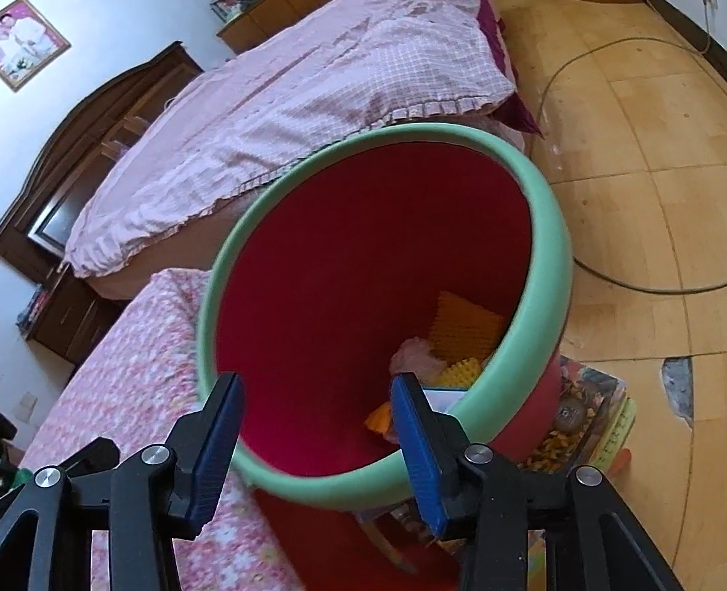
Need the farther of the surface at <163, 142> and the surface at <325, 442> from the camera. Answer in JSON. -> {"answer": "surface at <163, 142>"}
What's the z-distance of the surface at <92, 248> from the camera? [meters] Answer in JSON. -> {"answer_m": 1.35}
Report the point-to-point distance between the surface at <284, 55> and the surface at <105, 77>. [meters] Answer in JSON. -> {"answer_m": 1.70}
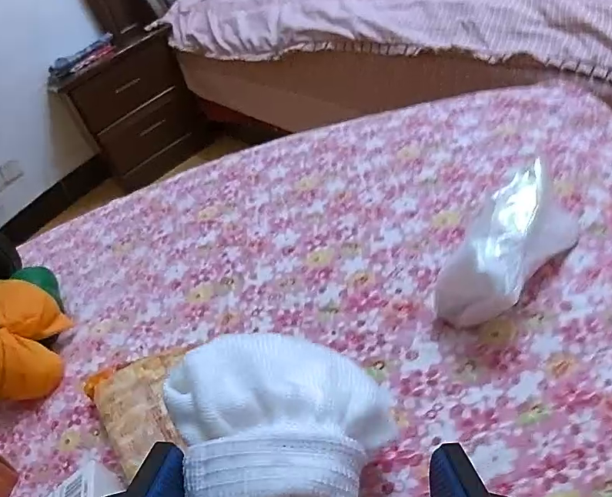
Need the farther of the surface at <48, 421> and the surface at <64, 121> from the camera. Answer in JSON. -> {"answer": "surface at <64, 121>"}
What's the z-distance of the surface at <573, 238> from the camera? [meters] Answer in JSON. -> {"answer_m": 0.18}
Report the point-to-point distance between the surface at <213, 376> and the surface at <469, 203>. [meters] Answer in JSON. -> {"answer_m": 0.15}
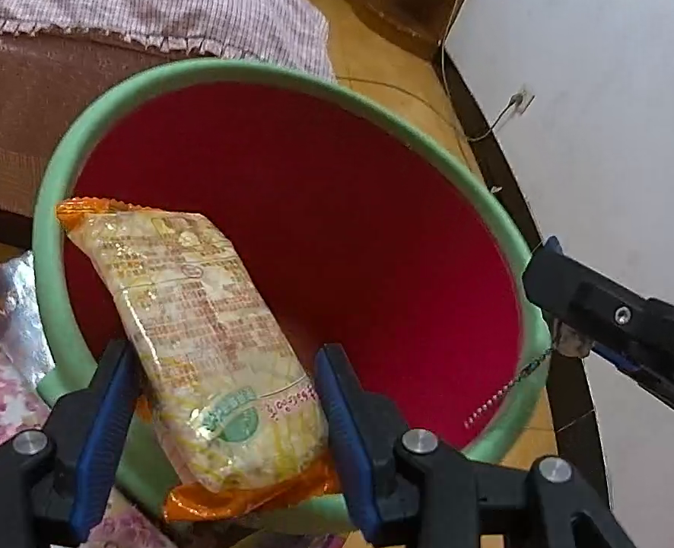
Need the farther of the surface at <137, 546> and the surface at <504, 9> from the camera. Answer in JSON. -> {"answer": "surface at <504, 9>"}
What's the z-distance of the surface at <571, 318> from the camera? [meters] Answer in JSON. -> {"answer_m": 0.14}
Report the point-to-point distance between the surface at <137, 546> and the surface at <579, 115>. [meters] Answer in JSON. -> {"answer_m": 1.40}
